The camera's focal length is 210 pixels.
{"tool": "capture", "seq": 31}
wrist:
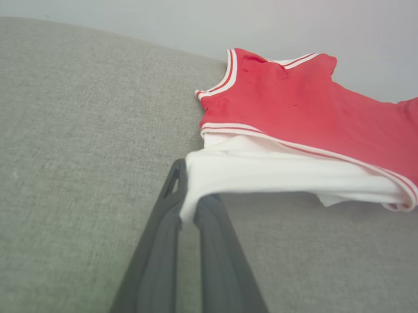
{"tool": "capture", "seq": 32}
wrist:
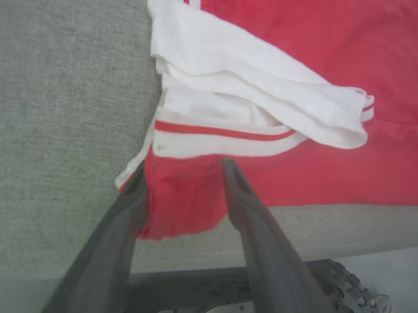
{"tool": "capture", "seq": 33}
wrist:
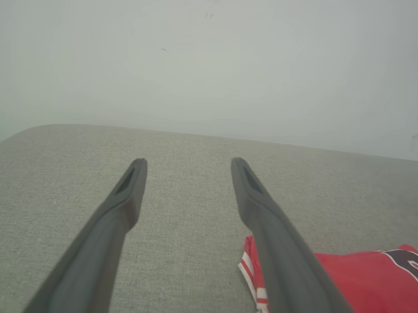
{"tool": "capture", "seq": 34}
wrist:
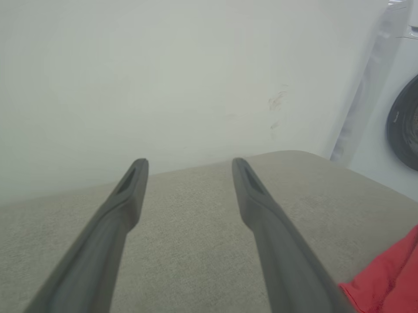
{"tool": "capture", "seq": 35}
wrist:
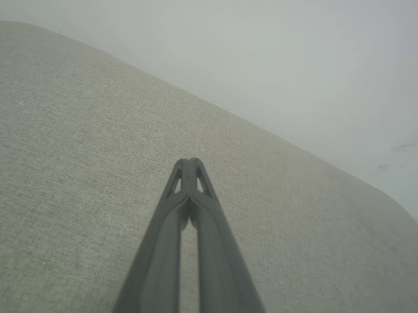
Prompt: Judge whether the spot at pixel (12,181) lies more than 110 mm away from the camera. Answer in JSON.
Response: {"value": true}

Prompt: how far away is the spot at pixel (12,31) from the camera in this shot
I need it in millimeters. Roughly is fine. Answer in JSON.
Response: {"value_mm": 314}

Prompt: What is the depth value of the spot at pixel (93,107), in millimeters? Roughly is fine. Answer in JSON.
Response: {"value_mm": 258}

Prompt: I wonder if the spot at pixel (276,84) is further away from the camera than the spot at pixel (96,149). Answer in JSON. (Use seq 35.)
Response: {"value": true}

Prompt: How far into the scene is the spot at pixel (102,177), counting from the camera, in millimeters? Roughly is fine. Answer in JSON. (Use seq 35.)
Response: {"value_mm": 198}

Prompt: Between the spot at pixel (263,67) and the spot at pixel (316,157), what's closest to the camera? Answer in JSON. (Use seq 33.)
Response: {"value": "spot at pixel (316,157)"}

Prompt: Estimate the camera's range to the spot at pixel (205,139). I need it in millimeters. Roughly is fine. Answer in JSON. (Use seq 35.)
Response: {"value_mm": 323}

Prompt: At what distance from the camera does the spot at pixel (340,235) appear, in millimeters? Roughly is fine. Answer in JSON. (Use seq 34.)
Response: {"value_mm": 320}

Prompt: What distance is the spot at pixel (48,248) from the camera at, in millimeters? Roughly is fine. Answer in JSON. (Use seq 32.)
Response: {"value_mm": 109}

